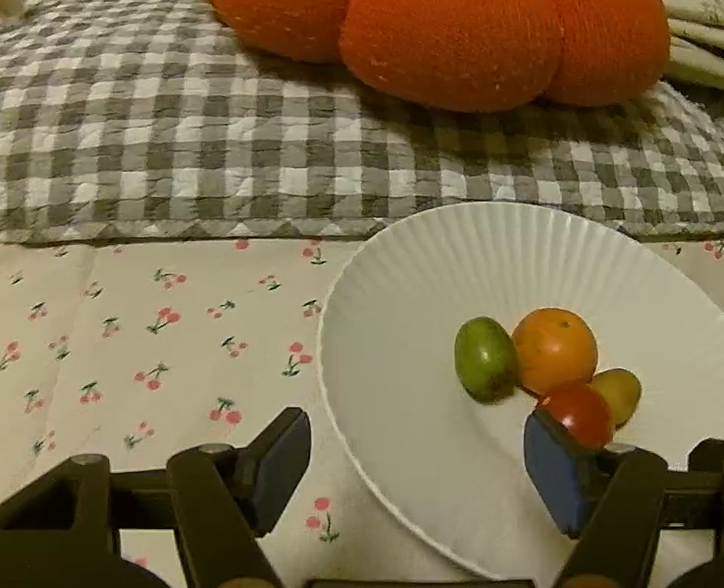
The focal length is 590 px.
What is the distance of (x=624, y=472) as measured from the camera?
0.288 feet

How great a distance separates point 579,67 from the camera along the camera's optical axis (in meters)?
0.318

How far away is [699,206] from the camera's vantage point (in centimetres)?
35.6

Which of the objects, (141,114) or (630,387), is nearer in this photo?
(630,387)

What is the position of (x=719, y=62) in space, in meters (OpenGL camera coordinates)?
(0.347, 0.229, -0.463)

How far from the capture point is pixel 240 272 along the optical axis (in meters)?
0.311

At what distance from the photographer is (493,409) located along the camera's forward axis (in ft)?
0.838

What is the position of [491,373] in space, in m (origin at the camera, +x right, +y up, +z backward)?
(0.055, -0.034, -0.243)

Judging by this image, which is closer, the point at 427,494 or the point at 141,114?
the point at 427,494

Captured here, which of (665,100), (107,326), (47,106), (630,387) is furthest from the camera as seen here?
(665,100)

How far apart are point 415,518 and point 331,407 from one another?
0.049 m

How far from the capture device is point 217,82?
340 millimetres

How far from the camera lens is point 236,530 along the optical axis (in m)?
0.077

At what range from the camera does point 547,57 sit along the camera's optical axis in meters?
0.306

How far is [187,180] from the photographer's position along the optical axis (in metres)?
0.316

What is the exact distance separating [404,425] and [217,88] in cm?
23.5

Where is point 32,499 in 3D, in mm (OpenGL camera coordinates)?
(-53, -32, -78)

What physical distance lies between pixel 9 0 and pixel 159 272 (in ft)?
1.117

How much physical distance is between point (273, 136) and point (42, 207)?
0.144 m

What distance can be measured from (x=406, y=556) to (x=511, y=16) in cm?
27.7

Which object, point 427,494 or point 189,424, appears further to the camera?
point 189,424

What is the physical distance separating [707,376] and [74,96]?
394mm

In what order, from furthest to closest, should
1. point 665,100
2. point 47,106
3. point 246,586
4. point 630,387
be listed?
point 665,100 → point 47,106 → point 630,387 → point 246,586
